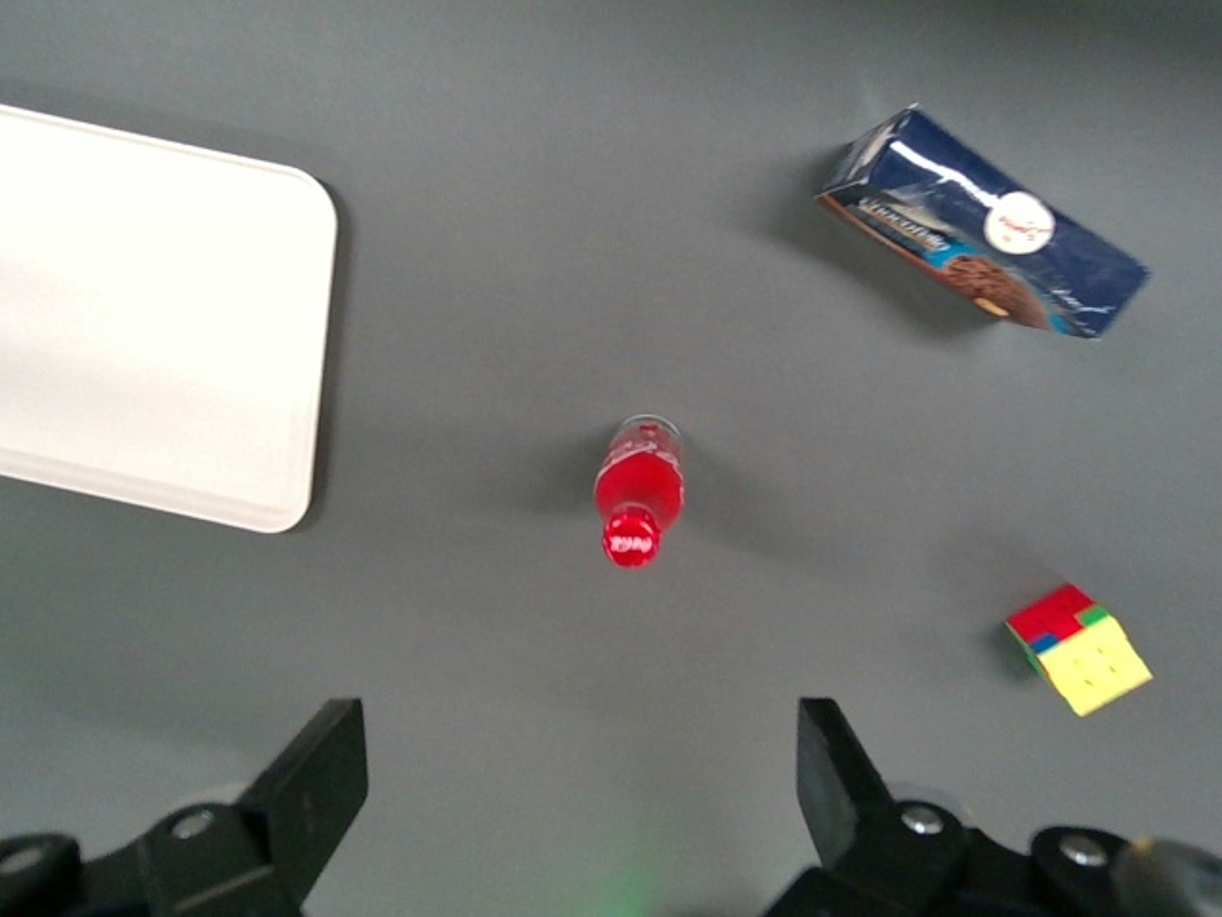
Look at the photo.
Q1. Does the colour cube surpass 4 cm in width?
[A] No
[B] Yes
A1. B

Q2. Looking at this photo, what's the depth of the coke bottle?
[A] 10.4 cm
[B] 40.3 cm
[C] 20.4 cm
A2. B

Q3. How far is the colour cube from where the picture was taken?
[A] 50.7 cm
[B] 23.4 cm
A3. A

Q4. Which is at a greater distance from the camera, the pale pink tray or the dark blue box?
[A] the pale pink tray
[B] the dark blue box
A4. A

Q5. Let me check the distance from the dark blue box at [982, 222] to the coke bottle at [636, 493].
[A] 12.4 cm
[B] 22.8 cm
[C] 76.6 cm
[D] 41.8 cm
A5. B

